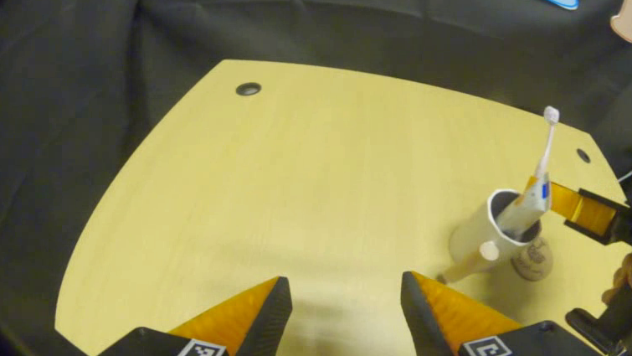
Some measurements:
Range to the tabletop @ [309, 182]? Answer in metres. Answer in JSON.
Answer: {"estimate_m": 0.431}
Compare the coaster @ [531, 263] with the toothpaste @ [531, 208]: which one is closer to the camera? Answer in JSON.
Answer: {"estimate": "toothpaste"}
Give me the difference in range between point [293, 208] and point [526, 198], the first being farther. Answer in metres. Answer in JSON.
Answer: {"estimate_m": 0.164}
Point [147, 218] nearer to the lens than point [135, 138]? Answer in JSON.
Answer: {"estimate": true}
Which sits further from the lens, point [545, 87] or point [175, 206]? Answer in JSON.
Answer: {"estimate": "point [545, 87]"}
